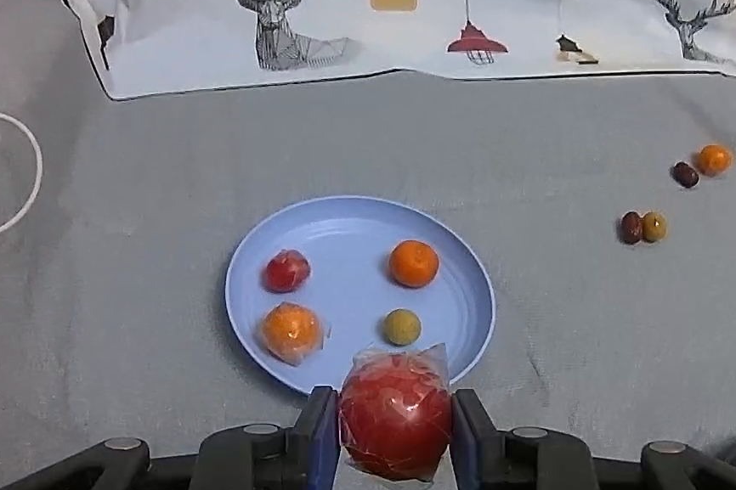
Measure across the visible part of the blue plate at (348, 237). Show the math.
Actual span ≈ 20.0 cm
Opposite edges: (226, 301), (489, 282)
Span in pixels = √((489 − 226)² + (301 − 282)²) = 264 px
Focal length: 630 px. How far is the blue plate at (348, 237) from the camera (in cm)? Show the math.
Depth = focal length × actual span ÷ span in pixels = 630 × 20.0 ÷ 264 = 47.7 cm
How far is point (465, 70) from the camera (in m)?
0.736
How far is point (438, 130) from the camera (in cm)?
64.7
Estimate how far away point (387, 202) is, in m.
0.528
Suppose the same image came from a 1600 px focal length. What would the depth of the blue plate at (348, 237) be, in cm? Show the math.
Depth = focal length × actual span ÷ span in pixels = 1600 × 20.0 ÷ 264 = 121.2 cm
